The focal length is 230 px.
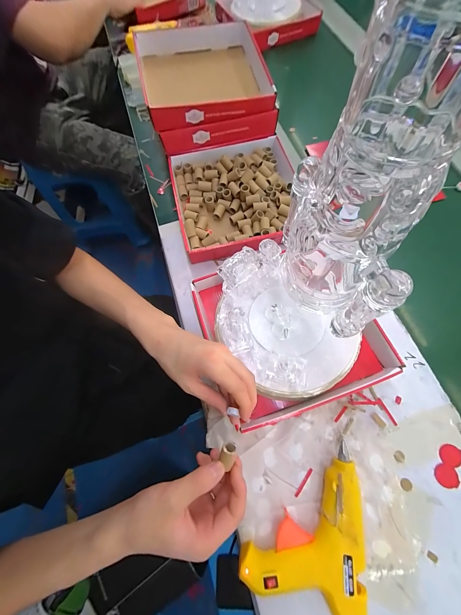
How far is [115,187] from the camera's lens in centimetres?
83.3

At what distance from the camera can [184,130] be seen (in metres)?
0.43

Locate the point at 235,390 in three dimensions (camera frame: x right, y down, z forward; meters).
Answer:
(0.006, 0.090, 0.249)

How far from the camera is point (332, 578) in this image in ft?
0.82

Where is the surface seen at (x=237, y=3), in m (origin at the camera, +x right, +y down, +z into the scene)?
(0.021, -0.859, 0.647)

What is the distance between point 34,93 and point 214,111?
0.70 m

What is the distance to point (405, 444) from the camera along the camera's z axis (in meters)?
0.32

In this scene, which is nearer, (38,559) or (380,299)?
(380,299)

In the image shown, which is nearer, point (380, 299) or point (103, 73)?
point (380, 299)

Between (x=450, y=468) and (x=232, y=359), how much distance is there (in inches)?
13.13

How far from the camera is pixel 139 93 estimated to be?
559 mm

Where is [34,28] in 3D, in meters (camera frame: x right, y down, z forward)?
(-0.427, -0.608, 0.499)

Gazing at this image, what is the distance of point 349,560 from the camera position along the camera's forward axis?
256 millimetres

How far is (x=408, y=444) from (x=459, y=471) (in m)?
0.07

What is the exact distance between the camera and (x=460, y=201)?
46.7 cm

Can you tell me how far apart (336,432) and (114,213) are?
124.2cm

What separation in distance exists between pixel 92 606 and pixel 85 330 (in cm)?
82.2

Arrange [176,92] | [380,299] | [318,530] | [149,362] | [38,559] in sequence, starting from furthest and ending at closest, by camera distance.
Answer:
[176,92]
[149,362]
[318,530]
[38,559]
[380,299]

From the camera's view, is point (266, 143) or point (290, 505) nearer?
point (290, 505)

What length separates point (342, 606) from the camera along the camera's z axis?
0.795ft

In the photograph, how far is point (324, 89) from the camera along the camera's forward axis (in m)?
0.64

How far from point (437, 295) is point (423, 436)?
33.2 cm

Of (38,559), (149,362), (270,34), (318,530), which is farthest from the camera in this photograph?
(270,34)
